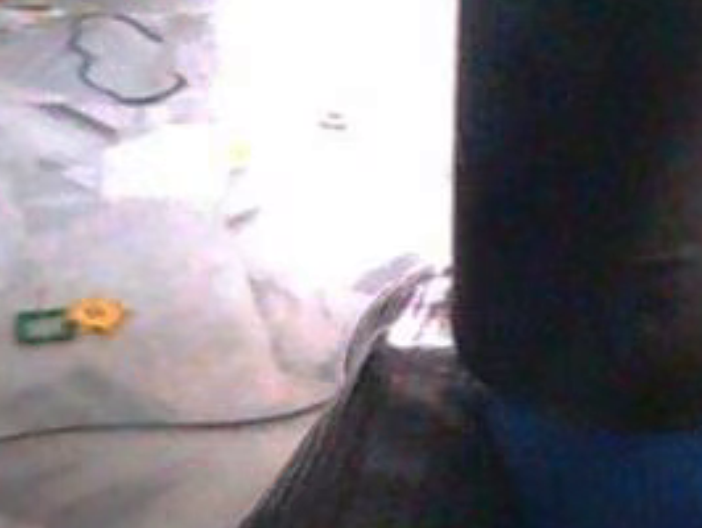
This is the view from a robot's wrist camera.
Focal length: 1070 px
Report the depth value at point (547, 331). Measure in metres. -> 0.064m
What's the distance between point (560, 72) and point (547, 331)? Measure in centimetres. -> 1.6cm
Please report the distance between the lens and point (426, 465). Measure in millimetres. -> 66mm
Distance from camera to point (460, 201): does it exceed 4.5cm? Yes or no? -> yes
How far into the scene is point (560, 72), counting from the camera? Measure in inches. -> 2.3in
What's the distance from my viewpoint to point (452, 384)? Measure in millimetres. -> 73mm
